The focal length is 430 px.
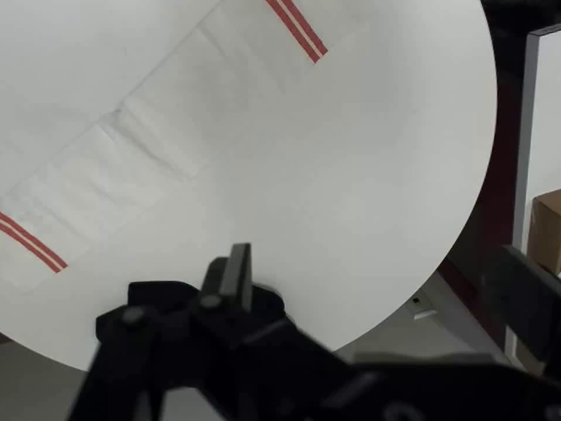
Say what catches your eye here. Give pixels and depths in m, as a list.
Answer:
- towel (87,182): 0.628 m

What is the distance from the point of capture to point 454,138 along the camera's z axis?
2.251ft

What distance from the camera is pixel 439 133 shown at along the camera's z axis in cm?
67.7

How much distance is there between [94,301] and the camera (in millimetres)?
738

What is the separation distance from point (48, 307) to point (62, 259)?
4.09 inches

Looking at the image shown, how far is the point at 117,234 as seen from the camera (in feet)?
2.225

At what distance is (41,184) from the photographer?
0.618 m

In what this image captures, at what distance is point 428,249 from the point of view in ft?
2.628

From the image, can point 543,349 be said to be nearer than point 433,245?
Yes

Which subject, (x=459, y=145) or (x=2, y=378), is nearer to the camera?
(x=459, y=145)

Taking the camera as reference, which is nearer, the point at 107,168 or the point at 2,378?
the point at 107,168

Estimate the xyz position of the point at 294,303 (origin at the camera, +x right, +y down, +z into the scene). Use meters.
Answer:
(0.027, 0.178, 0.814)

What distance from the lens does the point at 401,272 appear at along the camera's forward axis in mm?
820

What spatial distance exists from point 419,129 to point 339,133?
0.130 m

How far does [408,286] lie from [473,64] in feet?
1.400

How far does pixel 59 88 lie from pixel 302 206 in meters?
0.385

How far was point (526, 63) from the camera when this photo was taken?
0.650 m

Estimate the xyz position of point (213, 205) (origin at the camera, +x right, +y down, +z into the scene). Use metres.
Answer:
(-0.107, -0.008, 0.680)
